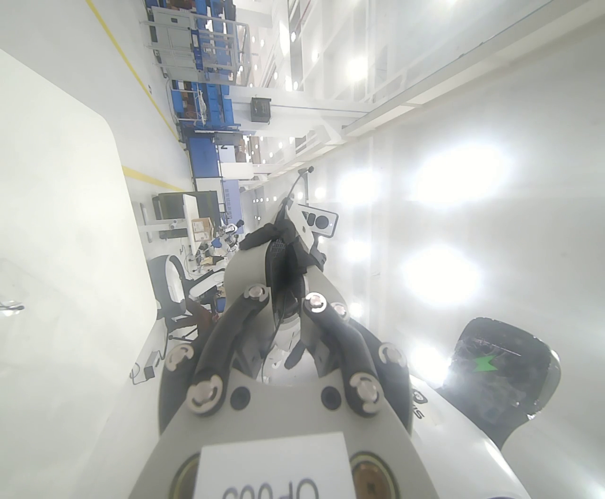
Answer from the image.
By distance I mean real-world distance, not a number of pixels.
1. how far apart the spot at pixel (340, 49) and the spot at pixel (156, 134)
15.9 feet
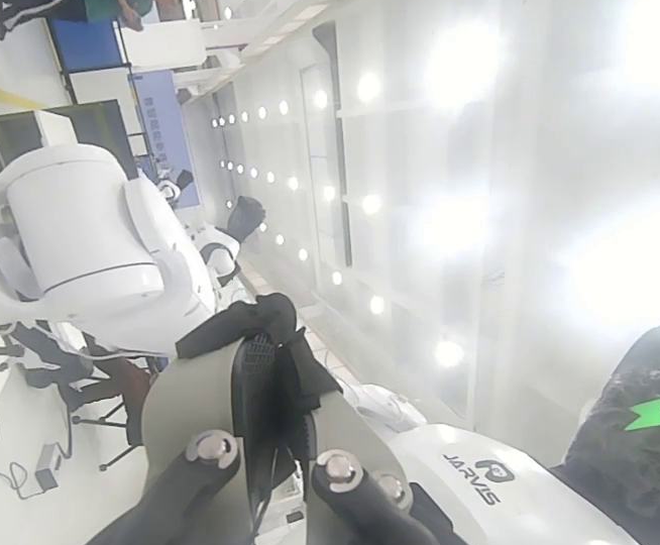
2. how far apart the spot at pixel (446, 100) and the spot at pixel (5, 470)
17.3 feet
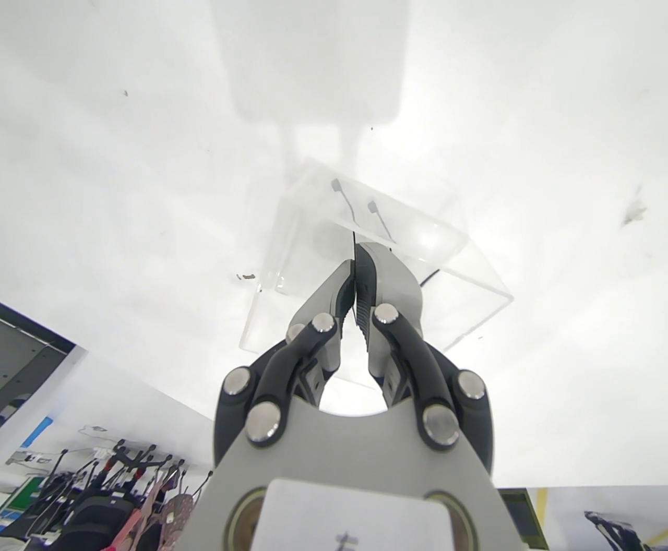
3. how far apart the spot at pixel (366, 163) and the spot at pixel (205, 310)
0.5 feet
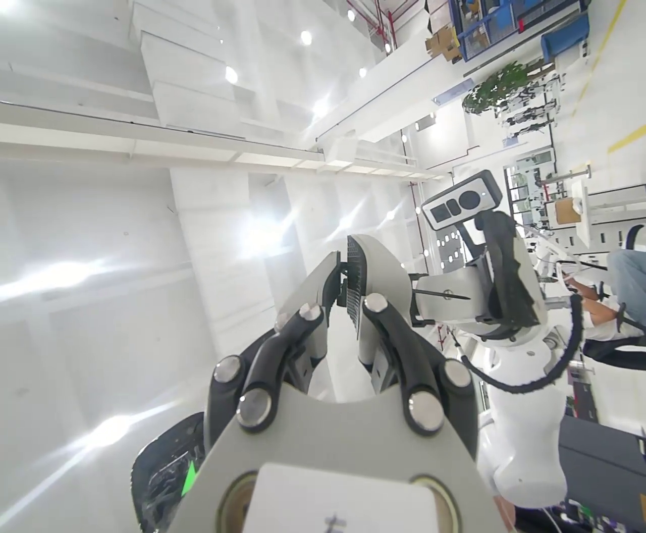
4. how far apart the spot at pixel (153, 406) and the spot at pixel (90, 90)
16.7 feet
